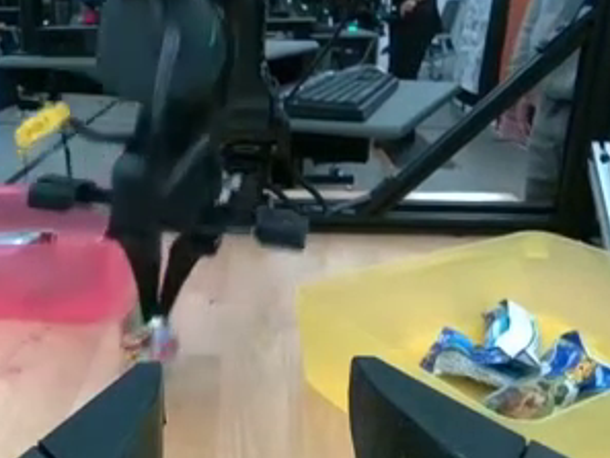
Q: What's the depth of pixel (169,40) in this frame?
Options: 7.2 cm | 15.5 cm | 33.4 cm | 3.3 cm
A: 33.4 cm
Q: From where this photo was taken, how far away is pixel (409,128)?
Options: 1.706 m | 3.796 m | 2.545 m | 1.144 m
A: 1.144 m
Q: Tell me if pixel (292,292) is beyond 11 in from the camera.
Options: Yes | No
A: Yes
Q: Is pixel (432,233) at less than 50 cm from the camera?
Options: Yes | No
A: No
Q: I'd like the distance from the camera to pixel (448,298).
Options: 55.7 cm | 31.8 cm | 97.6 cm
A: 55.7 cm
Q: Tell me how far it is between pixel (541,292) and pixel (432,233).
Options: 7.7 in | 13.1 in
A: 7.7 in
